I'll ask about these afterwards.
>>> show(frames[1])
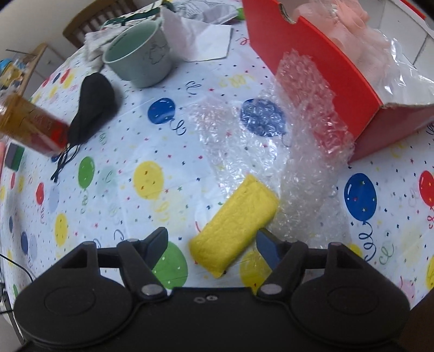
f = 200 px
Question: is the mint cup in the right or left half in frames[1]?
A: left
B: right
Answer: A: left

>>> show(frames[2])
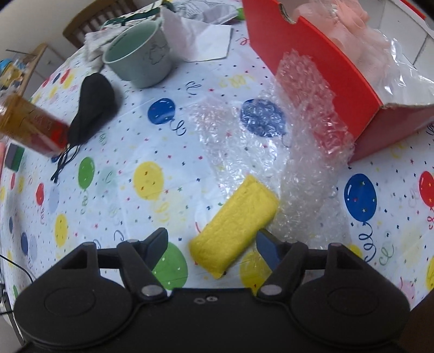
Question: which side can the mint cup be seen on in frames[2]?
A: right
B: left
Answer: B: left

